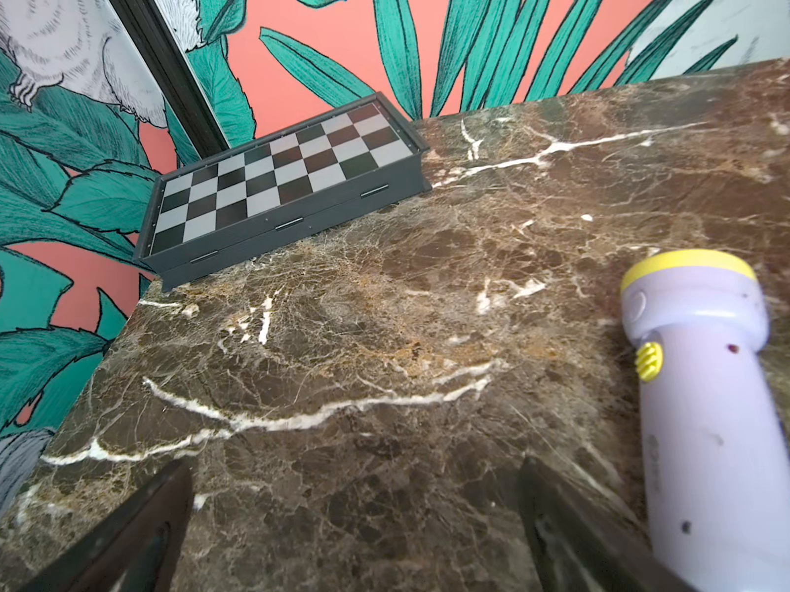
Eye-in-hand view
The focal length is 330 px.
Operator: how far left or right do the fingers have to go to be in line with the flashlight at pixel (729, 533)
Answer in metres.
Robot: 0.116 m right
